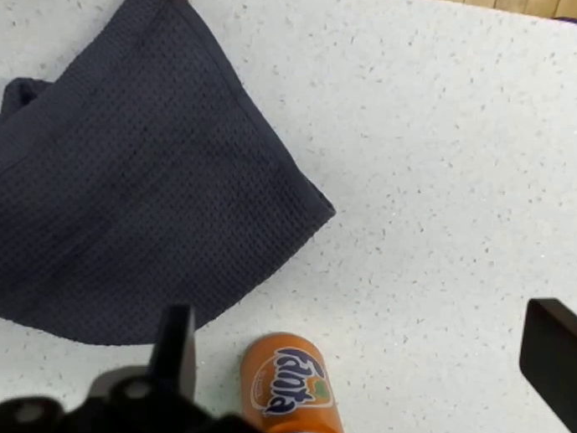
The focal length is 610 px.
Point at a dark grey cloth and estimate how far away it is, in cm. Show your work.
Position in the image: (99, 204)
Endpoints: (22, 79), (123, 344)
Size in the image = sqrt((123 - 22)^2 + (344 - 79)^2) = 284 px
Actual size: about 15.4 cm
Depth = focal length * actual size / size in the image = 610 * 15.4 / 284 = 33.1 cm
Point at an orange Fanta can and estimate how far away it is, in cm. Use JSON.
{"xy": [285, 387], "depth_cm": 35.0}
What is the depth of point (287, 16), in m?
0.329
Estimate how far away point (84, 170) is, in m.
0.313
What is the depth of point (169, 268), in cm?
34.2
